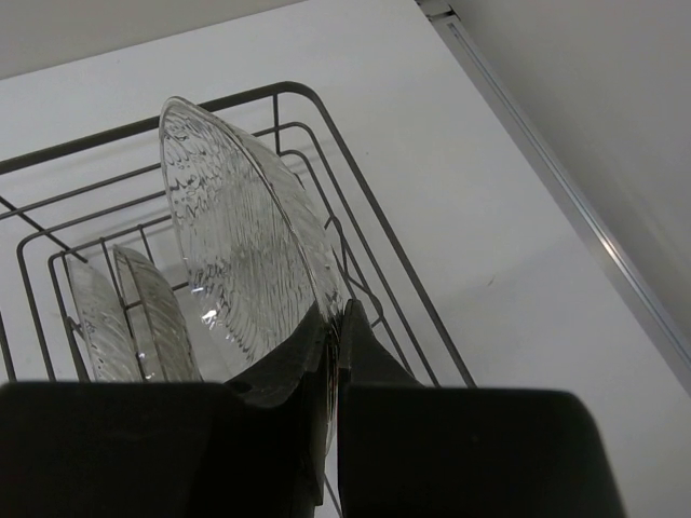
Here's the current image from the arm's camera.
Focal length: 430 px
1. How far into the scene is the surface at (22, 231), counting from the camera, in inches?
It's roughly 13.8 inches from the lens.
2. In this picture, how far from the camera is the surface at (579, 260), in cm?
I'd estimate 40.9 centimetres.
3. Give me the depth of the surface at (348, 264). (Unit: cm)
37.5 centimetres from the camera.
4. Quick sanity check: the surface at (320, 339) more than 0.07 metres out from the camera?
Yes
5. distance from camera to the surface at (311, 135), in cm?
41.0 centimetres or so.
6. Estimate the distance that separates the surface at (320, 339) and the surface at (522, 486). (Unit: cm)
7.7 centimetres or so.
